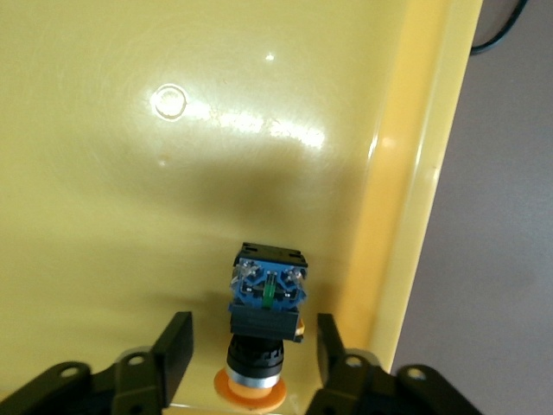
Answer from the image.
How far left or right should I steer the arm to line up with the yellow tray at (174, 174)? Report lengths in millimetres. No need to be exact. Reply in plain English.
43 millimetres to the left, approximately.

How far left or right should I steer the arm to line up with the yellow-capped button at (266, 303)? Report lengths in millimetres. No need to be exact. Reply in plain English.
5 millimetres to the right, approximately.

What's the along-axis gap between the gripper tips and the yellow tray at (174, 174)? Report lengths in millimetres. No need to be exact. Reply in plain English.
Still 19 millimetres.

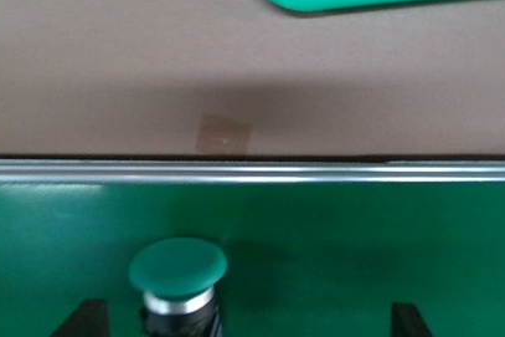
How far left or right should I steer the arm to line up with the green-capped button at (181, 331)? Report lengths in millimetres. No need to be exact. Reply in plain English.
32 millimetres to the left, approximately.

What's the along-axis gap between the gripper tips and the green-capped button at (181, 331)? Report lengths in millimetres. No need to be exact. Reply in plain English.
Still 34 millimetres.

